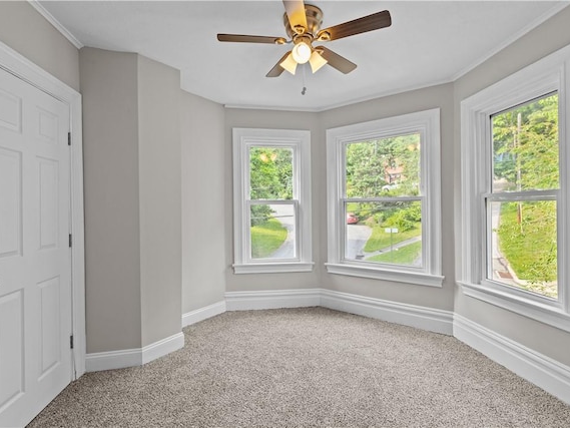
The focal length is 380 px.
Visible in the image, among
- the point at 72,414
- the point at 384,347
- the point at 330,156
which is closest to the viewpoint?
the point at 72,414

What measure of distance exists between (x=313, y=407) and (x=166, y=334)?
1462mm

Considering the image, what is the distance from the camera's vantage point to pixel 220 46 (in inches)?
113

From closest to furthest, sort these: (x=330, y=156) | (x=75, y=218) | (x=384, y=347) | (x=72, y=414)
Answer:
(x=72, y=414)
(x=75, y=218)
(x=384, y=347)
(x=330, y=156)

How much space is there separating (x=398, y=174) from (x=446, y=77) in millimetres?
1036

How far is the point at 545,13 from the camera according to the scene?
2.39 meters

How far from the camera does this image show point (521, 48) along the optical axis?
2672 mm

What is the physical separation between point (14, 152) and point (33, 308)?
0.91 metres

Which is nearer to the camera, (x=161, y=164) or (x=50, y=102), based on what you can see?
(x=50, y=102)

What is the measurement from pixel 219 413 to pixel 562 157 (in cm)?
260

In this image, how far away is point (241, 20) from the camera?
2.47m

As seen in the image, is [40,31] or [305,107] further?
[305,107]

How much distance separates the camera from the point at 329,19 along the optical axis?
2.46 m

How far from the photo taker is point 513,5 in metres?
2.33

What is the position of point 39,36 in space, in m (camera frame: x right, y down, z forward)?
(-1.50, -1.08, 2.29)

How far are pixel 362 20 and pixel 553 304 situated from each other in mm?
2187

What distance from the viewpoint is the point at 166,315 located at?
315 centimetres

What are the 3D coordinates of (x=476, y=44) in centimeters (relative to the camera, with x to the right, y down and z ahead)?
(145, -128, 285)

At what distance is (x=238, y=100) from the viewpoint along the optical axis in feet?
13.9

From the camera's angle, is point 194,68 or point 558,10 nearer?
point 558,10

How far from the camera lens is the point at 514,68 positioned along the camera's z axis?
2755 millimetres

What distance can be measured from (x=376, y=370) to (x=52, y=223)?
2.48 metres

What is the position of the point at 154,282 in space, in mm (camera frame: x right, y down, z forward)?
(-1057, 552, 3053)
